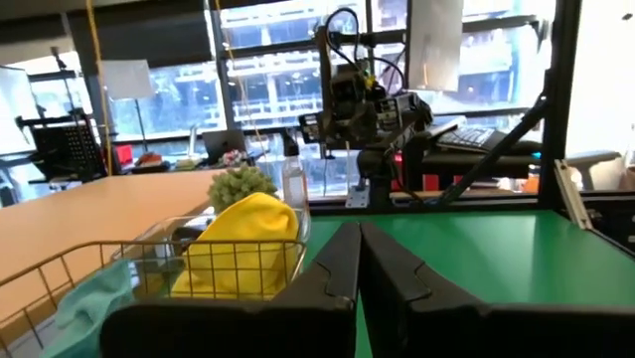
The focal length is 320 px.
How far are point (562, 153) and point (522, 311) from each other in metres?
0.795

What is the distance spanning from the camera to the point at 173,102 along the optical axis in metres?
3.635

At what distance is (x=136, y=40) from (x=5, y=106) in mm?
1569

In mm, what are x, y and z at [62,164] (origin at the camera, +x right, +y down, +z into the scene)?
(-1828, -103, 2291)

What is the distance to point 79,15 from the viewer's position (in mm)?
3530

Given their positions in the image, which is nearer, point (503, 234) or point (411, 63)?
point (503, 234)

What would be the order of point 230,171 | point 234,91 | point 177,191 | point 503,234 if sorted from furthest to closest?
1. point 234,91
2. point 177,191
3. point 230,171
4. point 503,234

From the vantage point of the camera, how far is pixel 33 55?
3.660m

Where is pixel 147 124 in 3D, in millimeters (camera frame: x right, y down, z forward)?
(-1960, -625, 3708)

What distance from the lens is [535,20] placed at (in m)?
2.990

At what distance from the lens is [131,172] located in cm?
225.0

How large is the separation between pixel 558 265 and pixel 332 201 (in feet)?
1.603

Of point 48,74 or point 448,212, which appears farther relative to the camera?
point 48,74

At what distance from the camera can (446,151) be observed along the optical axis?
104.8cm

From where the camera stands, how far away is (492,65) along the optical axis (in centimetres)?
310.7

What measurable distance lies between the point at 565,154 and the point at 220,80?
11.318ft

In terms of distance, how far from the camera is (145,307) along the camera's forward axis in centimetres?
3.6

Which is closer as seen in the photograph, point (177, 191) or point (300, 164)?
point (300, 164)

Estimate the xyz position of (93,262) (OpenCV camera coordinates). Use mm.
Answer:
(-415, 154, 592)

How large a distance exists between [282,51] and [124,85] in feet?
5.686

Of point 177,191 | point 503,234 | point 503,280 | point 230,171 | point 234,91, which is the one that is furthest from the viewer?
point 234,91

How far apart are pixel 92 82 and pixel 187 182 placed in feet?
10.957

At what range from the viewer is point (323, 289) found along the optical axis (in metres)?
0.062
